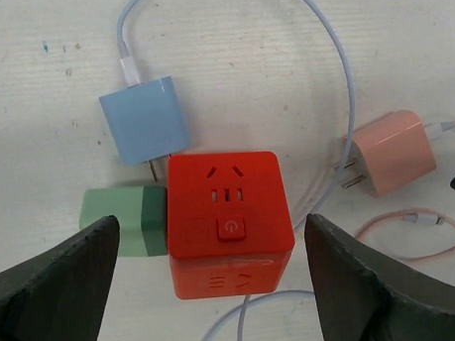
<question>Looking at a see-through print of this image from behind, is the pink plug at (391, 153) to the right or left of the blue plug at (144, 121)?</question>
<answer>Left</answer>
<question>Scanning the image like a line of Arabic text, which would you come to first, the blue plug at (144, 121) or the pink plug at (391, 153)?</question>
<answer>The pink plug</answer>
